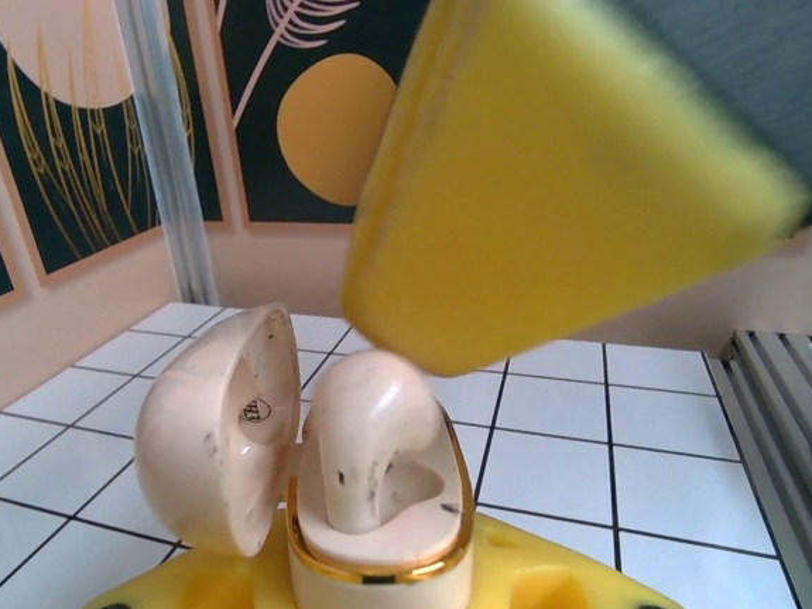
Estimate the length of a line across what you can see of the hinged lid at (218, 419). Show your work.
Real span ≈ 3.1 cm
Edges: (189, 543), (245, 310)
Span in the image = √((245 - 189)² + (543 - 310)²) = 240 px
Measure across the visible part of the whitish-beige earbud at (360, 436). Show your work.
Real span ≈ 1.8 cm
Edges: (325, 492), (407, 362)
Span in the image = √((407 - 325)² + (492 - 362)²) = 154 px
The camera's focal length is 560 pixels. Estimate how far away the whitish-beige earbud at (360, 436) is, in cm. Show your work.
Distance = focal length × real span / span in the image = 560 × 1.8 / 154 = 6.5 cm
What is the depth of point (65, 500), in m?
0.456
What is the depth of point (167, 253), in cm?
82.1
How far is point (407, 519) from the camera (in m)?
0.061
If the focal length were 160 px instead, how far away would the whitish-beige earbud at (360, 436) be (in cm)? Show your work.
Distance = focal length × real span / span in the image = 160 × 1.8 / 154 = 1.9 cm
